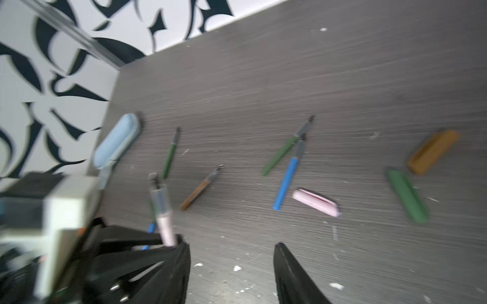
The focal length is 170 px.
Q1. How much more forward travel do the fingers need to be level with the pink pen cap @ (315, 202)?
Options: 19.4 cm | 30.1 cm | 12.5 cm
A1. 12.5 cm

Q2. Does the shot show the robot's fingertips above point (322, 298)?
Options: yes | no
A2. yes

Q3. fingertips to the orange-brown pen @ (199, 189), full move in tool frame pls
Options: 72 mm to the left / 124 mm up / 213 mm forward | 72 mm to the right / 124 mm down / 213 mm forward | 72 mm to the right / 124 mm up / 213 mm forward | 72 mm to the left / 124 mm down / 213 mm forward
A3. 72 mm to the left / 124 mm down / 213 mm forward

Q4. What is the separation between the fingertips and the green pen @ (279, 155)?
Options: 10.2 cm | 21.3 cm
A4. 21.3 cm

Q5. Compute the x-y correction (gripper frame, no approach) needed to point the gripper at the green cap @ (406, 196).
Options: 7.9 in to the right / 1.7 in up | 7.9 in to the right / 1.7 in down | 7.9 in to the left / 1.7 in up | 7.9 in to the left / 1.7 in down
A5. 7.9 in to the right / 1.7 in down

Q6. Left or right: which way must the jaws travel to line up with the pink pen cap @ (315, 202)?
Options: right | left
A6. right

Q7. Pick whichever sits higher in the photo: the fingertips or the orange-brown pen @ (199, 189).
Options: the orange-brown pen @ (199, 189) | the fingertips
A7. the orange-brown pen @ (199, 189)

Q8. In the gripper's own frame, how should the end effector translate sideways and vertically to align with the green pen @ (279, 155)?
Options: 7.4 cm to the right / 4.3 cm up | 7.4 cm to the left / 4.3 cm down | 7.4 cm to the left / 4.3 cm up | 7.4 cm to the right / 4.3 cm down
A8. 7.4 cm to the right / 4.3 cm down

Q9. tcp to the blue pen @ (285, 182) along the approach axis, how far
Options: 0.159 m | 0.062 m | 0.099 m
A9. 0.159 m

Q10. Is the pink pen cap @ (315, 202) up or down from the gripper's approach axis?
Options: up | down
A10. down

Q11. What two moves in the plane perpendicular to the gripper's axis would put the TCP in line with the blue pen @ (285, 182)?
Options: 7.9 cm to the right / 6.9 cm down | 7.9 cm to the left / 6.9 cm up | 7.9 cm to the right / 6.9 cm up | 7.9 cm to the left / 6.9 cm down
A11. 7.9 cm to the right / 6.9 cm down

